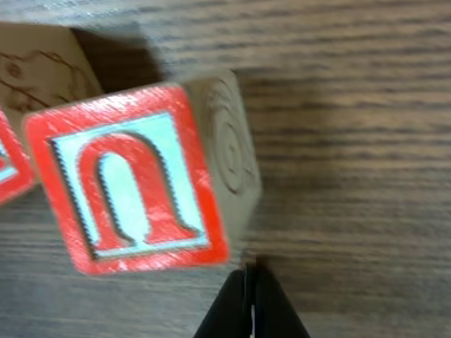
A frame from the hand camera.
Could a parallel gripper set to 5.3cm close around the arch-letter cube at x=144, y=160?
yes
